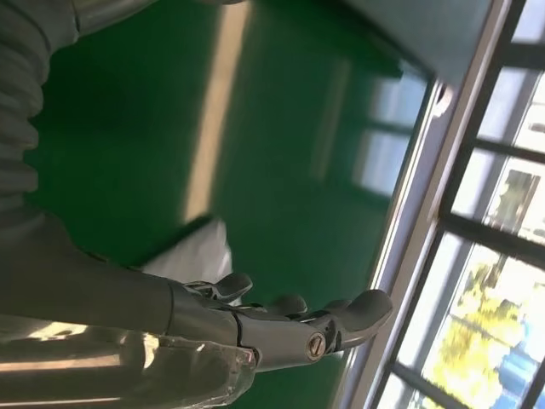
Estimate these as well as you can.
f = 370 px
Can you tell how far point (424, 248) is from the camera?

Somewhere near 3.111m.

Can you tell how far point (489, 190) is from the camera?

Somewhere near 2.987m.

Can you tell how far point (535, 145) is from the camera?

Somewhere near 2.841m.

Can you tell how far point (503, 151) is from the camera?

Somewhere near 2.867m.

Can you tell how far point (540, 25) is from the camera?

Somewhere near 2.803m.

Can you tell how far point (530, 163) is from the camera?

Somewhere near 2.787m.

